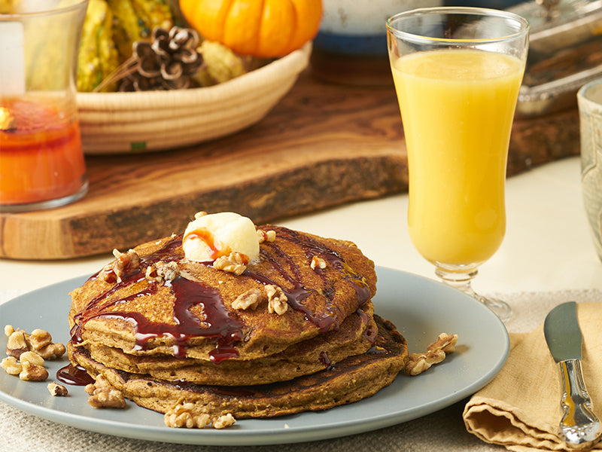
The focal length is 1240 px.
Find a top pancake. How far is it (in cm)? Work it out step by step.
Location: (214, 295)
Edges: (69, 320), (374, 279)
Apparent size = sqrt((374 - 69)**2 + (320 - 279)**2) = 308 px
Actual size ~ 14.7 cm
Depth = focal length * actual size / apparent size = 1240 * 14.7 / 308 = 59.2 cm
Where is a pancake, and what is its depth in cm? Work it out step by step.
Location: (272, 395)
Edges: (77, 363), (405, 363)
Apparent size = 405 - 77 = 328 px
Actual size ~ 15.3 cm
Depth = focal length * actual size / apparent size = 1240 * 15.3 / 328 = 57.8 cm
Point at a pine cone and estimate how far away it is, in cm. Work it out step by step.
Location: (164, 61)
Edges: (120, 90), (198, 39)
Apparent size = sqrt((198 - 120)**2 + (90 - 39)**2) = 93 px
Actual size ~ 6.9 cm
Depth = focal length * actual size / apparent size = 1240 * 6.9 / 93 = 92.0 cm
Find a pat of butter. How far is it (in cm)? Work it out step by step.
Location: (220, 237)
Edges: (182, 239), (256, 234)
Apparent size = sqrt((256 - 182)**2 + (239 - 234)**2) = 74 px
Actual size ~ 3.7 cm
Depth = focal length * actual size / apparent size = 1240 * 3.7 / 74 = 62.0 cm
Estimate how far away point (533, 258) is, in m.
0.827
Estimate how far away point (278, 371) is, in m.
0.579
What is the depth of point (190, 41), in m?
0.917
